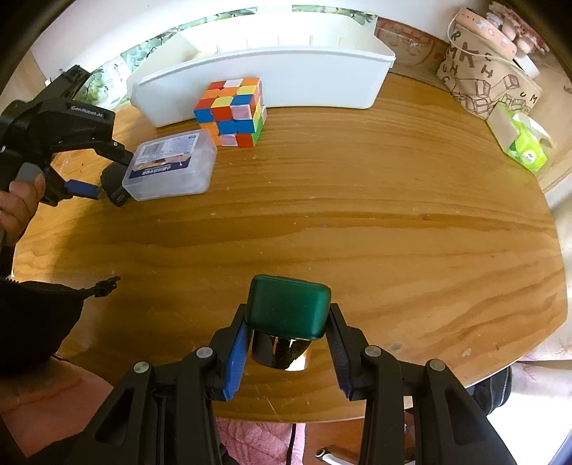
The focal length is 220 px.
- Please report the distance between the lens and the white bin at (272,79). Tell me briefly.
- 17.7 centimeters from the camera.
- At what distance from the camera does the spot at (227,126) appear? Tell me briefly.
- Around 17.7 centimeters.
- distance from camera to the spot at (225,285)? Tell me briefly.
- Its depth is about 16.3 centimeters.
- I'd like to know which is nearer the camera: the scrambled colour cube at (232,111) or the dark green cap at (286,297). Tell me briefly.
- The dark green cap is nearer.
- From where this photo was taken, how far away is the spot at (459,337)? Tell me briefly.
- Looks like 14.4 centimeters.
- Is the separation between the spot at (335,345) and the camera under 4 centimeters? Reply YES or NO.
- NO
